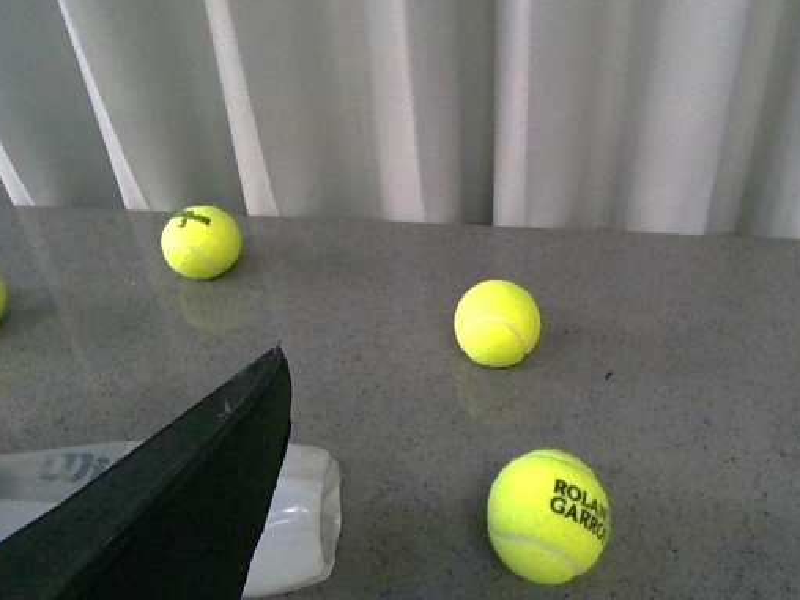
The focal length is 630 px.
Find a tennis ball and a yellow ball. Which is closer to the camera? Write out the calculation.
Tennis ball: at (547, 506), depth: about 32.2 cm
Yellow ball: at (200, 238), depth: about 56.2 cm
Compare the depths: 32.2 < 56.2
Answer: tennis ball
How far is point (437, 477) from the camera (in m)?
0.407
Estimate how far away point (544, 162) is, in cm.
65.2
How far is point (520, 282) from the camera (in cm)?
59.9
